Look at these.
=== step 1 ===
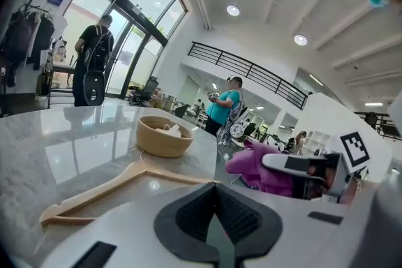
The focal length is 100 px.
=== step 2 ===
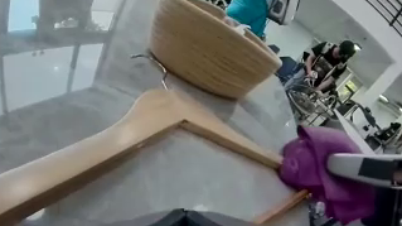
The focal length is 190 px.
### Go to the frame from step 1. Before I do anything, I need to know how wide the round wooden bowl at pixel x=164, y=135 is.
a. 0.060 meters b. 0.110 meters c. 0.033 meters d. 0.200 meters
d

